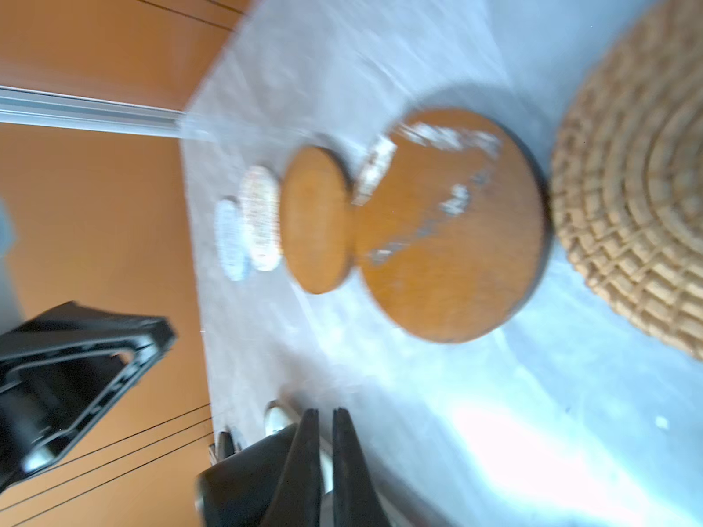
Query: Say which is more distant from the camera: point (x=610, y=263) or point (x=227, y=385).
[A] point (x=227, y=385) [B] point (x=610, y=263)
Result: A
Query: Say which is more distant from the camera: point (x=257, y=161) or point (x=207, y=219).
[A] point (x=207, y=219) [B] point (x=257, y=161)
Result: A
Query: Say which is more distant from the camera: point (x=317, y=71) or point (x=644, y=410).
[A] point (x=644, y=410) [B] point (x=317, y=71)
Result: B
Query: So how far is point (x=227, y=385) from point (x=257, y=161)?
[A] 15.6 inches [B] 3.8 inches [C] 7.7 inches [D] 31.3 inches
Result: A
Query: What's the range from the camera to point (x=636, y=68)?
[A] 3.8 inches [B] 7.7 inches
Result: A
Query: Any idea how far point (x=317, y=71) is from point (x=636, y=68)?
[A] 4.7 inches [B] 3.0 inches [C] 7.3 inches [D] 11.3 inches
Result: C
